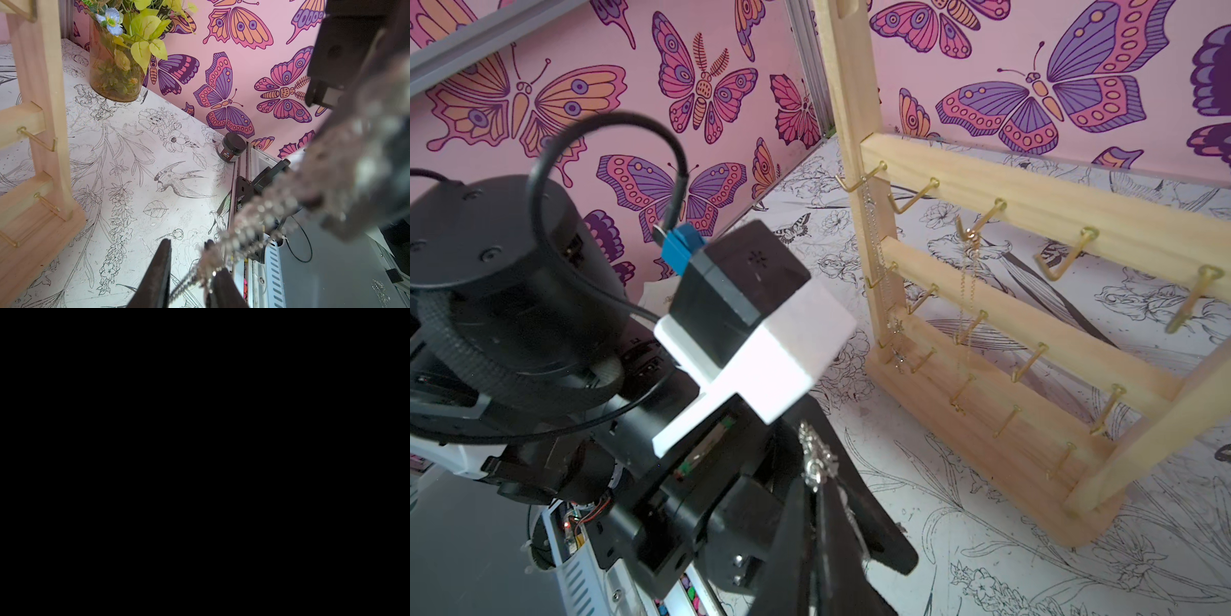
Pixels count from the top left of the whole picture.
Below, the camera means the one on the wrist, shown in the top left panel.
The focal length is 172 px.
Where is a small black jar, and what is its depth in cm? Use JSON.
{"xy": [231, 147], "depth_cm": 49.1}
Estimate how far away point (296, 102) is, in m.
0.524
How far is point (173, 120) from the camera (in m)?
0.549
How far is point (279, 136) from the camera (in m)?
0.595
